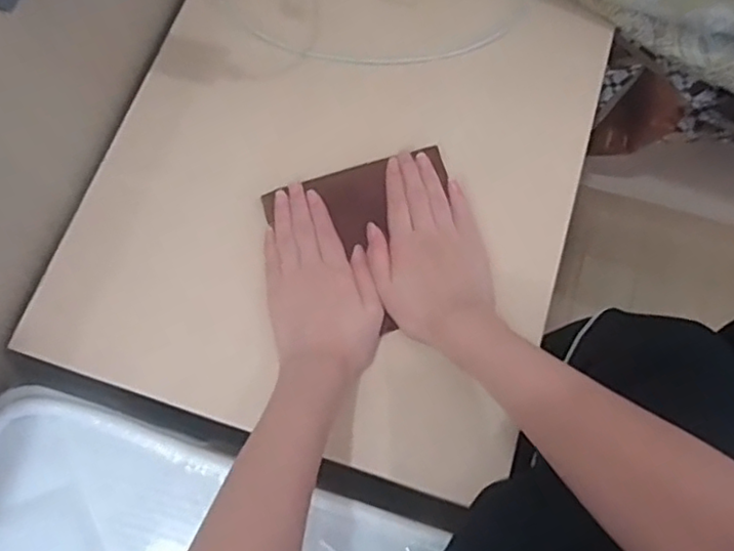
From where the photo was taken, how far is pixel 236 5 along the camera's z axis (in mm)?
597

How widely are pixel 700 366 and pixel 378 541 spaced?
252mm

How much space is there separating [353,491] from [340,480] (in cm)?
1.2

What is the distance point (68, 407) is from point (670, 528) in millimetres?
417

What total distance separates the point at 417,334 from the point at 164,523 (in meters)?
0.226

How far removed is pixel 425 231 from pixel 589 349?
0.149m

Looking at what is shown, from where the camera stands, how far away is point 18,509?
465 millimetres

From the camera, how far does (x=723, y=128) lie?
970 mm

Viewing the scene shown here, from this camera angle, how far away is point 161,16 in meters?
0.572

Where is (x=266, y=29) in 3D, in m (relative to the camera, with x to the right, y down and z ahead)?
(-0.095, -0.231, 0.590)

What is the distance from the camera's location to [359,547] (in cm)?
46.2

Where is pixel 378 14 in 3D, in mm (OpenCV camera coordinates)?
(11, -242, 583)

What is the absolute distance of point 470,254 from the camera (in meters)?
0.480

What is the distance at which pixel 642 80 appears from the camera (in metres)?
0.771

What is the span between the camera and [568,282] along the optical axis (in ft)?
3.394

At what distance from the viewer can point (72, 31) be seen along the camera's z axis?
0.482 m

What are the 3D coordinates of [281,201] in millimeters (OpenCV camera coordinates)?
(-71, -62, 524)

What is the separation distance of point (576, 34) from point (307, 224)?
306 millimetres
